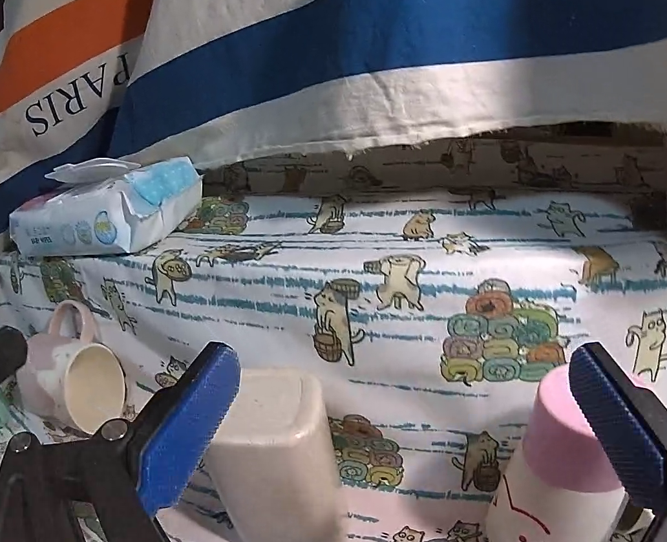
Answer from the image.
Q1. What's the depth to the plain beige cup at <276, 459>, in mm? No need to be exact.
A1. From the look of it, the plain beige cup at <276, 459> is 167 mm from the camera.

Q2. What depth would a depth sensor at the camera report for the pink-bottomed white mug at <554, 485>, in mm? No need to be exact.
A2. In this image, the depth of the pink-bottomed white mug at <554, 485> is roughly 139 mm.

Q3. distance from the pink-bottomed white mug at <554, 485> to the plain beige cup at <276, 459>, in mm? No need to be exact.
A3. Measured in 3D, the distance from the pink-bottomed white mug at <554, 485> to the plain beige cup at <276, 459> is 125 mm.

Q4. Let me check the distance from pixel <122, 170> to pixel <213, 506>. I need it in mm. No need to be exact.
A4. Pixel <122, 170> and pixel <213, 506> are 286 mm apart.

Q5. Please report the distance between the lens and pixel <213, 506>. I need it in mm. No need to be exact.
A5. The depth of pixel <213, 506> is 233 mm.

